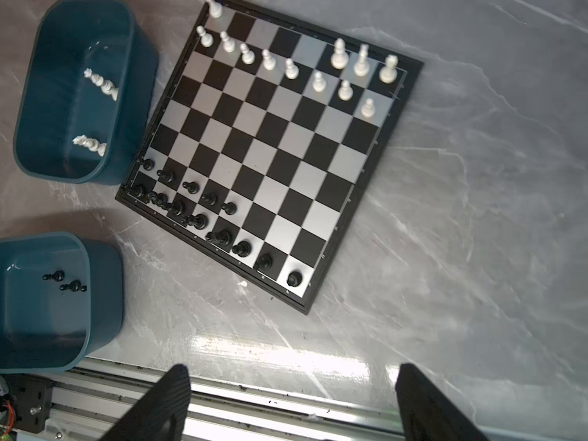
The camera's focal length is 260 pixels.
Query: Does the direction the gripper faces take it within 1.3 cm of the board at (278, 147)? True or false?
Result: false
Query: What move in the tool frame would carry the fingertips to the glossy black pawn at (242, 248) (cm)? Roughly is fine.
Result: 6 cm to the left, 8 cm down, 22 cm forward
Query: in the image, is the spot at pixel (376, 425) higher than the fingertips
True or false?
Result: false
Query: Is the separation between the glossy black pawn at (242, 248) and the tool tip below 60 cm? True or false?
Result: true
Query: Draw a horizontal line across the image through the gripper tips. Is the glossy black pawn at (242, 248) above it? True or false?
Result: true
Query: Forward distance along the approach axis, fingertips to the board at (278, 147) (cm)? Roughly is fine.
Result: approx. 29 cm
